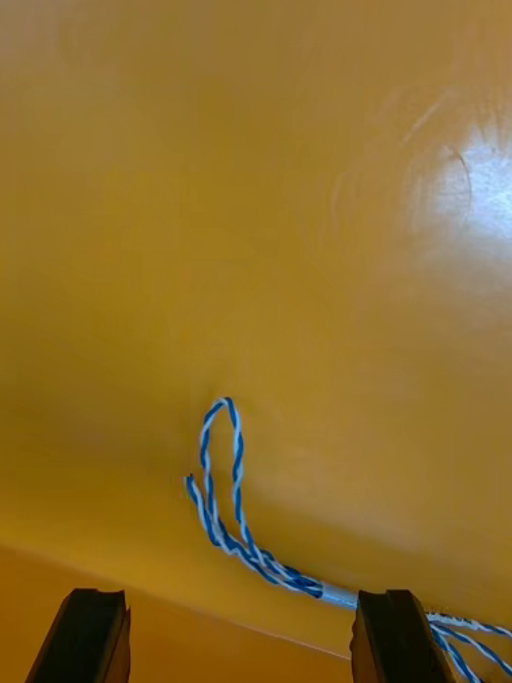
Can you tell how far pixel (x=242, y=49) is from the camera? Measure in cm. 11.2
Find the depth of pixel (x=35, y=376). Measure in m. 0.133
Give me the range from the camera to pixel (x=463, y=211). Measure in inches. 5.0
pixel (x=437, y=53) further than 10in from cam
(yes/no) no
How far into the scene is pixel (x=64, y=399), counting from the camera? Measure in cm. 13.6
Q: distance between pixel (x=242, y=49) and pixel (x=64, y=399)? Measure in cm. 9.2
